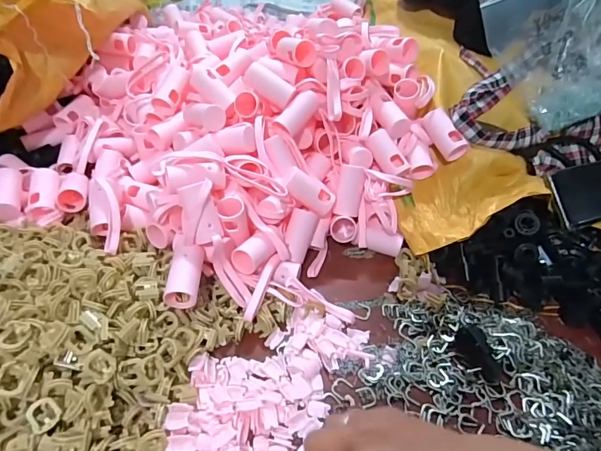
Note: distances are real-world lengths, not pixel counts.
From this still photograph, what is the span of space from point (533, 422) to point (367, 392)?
15.3cm

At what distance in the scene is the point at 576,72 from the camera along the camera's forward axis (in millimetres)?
511

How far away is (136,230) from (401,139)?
344mm

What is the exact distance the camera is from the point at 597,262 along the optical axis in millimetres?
465

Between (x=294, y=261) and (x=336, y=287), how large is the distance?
62 millimetres

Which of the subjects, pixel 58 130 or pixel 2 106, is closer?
pixel 2 106

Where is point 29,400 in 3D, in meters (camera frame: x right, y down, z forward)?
(-0.219, 0.141, 0.327)

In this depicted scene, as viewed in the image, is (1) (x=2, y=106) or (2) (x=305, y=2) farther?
(2) (x=305, y=2)

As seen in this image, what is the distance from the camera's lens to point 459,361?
1.377ft

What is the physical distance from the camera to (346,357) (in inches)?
16.28

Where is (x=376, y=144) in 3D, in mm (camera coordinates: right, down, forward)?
(95, -101, 501)

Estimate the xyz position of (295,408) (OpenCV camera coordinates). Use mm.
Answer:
(-5, 170, 376)

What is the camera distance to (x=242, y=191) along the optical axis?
1.528 feet

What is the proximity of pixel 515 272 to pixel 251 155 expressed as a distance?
33.2 centimetres

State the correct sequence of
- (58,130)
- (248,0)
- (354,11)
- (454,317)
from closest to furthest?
(454,317) → (58,130) → (354,11) → (248,0)

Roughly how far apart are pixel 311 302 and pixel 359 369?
0.290 feet

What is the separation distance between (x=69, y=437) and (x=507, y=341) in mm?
415

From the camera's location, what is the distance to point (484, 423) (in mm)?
380

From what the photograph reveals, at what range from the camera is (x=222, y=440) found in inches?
13.59

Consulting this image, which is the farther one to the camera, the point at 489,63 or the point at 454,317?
the point at 489,63

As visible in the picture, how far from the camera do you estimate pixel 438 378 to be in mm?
404

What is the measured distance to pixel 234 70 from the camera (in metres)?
0.524

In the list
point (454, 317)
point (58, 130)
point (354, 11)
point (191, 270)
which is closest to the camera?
point (191, 270)
